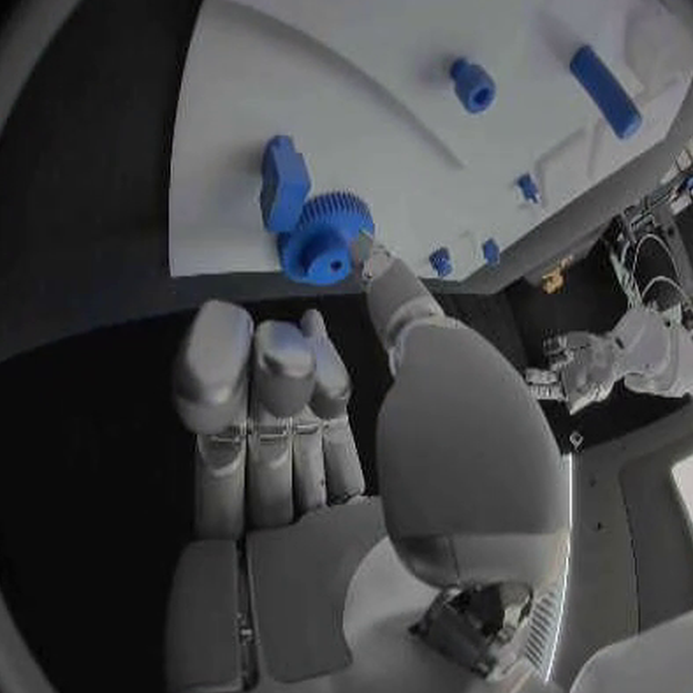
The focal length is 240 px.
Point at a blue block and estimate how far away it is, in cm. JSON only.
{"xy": [282, 182], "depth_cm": 6.7}
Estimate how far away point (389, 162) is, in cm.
10.8
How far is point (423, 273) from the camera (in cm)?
26.9
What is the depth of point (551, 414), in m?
2.108
